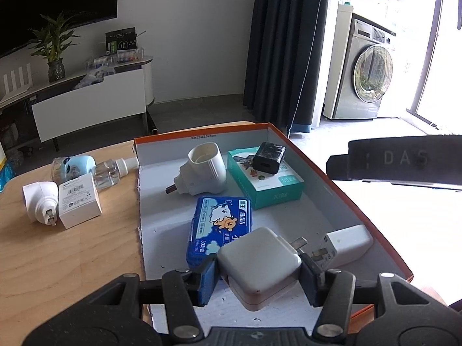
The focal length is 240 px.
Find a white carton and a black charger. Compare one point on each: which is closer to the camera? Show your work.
White carton: at (79, 200), depth: about 24.1 cm
Black charger: at (269, 156), depth: about 29.3 cm
Compare the depths: 24.1 < 29.3
Closer to the camera: white carton
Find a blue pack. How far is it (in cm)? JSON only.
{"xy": [219, 224], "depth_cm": 22.6}
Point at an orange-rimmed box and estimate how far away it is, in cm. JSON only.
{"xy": [162, 223], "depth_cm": 26.1}
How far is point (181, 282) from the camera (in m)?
0.089
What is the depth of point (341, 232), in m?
0.223
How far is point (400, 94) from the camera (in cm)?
188.8
